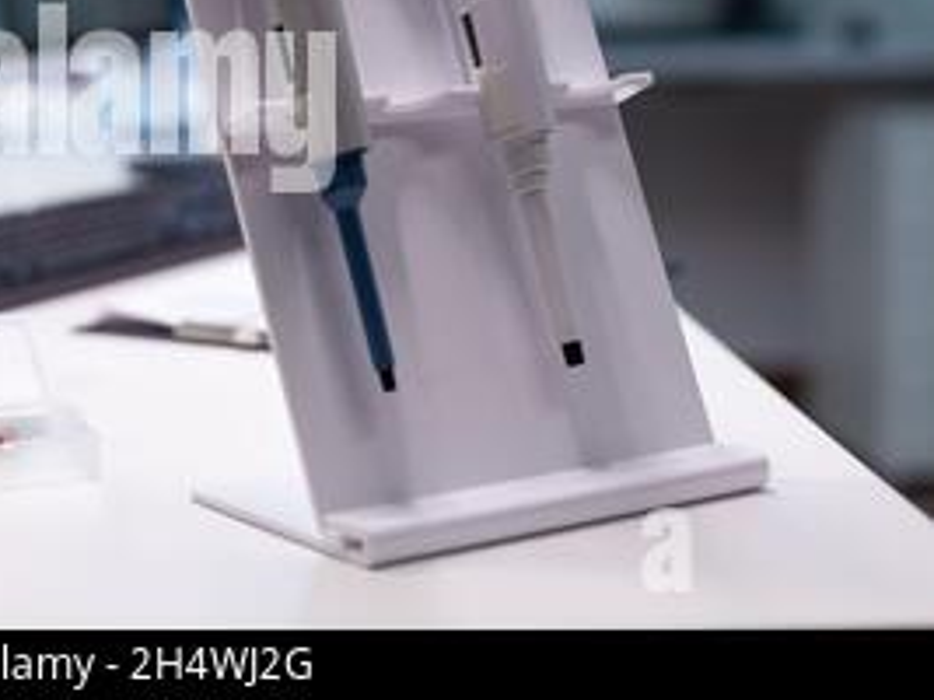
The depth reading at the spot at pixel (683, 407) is four feet.
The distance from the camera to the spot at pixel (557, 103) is four feet.
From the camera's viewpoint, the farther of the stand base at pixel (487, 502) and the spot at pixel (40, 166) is the spot at pixel (40, 166).
